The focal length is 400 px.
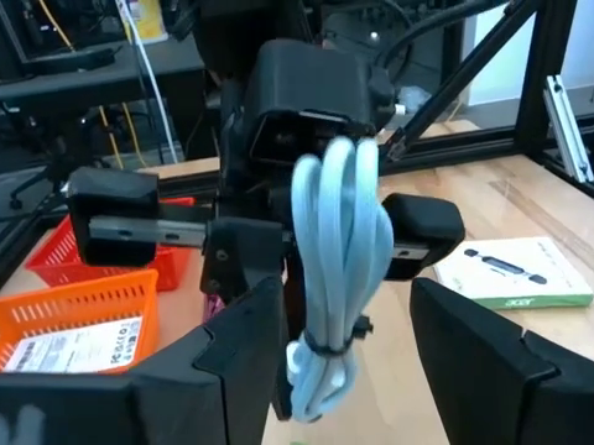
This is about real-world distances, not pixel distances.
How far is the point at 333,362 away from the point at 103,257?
131mm

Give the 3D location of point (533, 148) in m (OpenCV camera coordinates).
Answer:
(0.357, -0.111, 0.598)

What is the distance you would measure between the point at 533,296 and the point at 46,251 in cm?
47.7

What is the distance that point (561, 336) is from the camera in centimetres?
31.7

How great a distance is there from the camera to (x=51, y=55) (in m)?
0.875

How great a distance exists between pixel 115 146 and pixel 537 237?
2804 millimetres

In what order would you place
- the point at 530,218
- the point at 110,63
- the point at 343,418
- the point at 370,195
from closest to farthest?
the point at 370,195, the point at 343,418, the point at 530,218, the point at 110,63

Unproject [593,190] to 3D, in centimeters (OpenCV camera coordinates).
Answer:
(37.1, -3.9, 49.4)

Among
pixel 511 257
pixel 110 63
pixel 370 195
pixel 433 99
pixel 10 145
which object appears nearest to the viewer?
pixel 370 195

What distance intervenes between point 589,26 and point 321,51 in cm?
385.8

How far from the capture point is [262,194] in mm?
192

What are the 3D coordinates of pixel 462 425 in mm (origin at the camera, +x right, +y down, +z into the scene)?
(32, 40, 77)

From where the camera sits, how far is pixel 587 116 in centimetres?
63.7

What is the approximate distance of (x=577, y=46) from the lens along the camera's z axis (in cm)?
306.3

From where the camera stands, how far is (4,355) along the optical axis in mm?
344

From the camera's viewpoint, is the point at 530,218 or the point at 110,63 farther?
the point at 110,63

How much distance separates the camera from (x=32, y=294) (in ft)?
1.162

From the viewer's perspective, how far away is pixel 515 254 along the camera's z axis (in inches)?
15.16

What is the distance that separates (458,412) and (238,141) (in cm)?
15.6

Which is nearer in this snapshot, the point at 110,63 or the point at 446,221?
the point at 446,221

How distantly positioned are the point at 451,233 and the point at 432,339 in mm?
128

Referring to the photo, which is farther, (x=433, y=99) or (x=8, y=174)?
(x=8, y=174)

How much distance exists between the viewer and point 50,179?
9.179 ft
